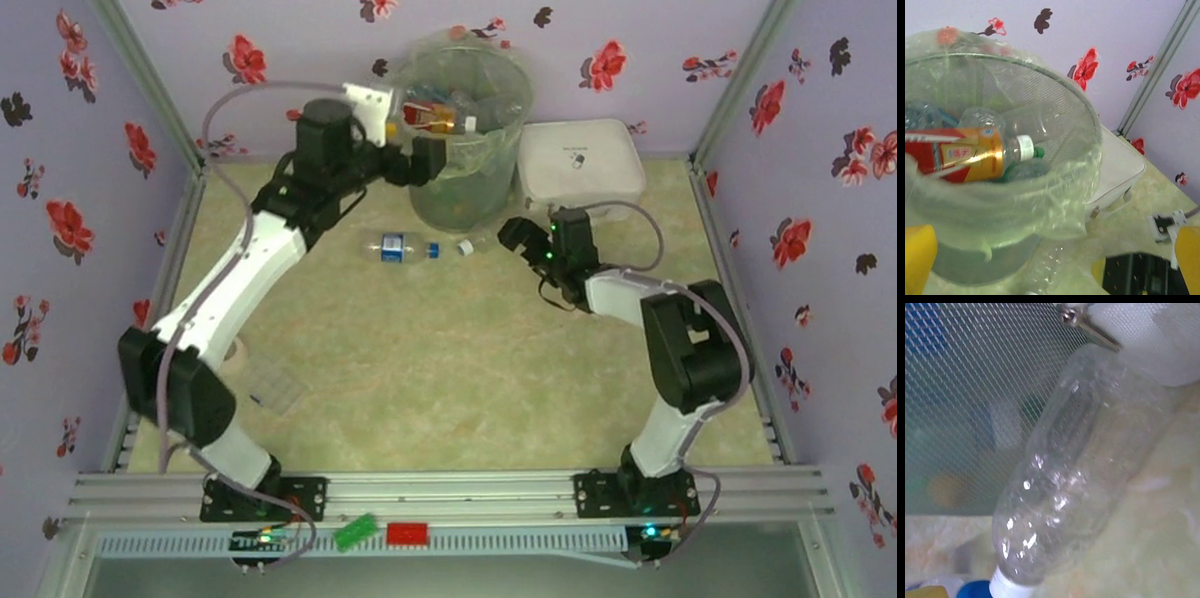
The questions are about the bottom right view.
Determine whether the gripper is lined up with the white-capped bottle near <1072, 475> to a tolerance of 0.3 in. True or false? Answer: False
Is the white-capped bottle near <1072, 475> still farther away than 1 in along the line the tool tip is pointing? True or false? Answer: True
